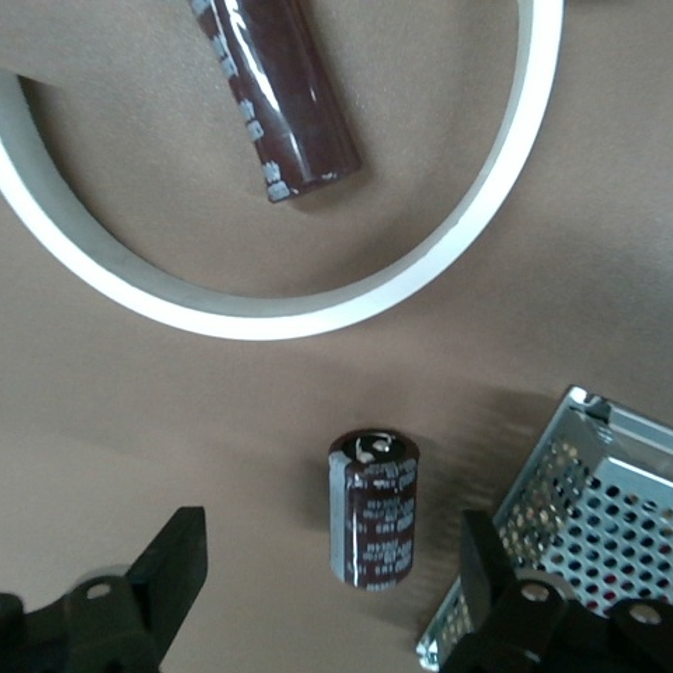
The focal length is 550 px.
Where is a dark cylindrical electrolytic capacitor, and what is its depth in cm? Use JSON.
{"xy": [372, 461], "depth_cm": 17.5}
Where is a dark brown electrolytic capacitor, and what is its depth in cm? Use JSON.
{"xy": [260, 38], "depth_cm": 13.6}
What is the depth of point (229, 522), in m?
0.209
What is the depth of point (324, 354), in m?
0.187
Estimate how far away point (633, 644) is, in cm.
9.3
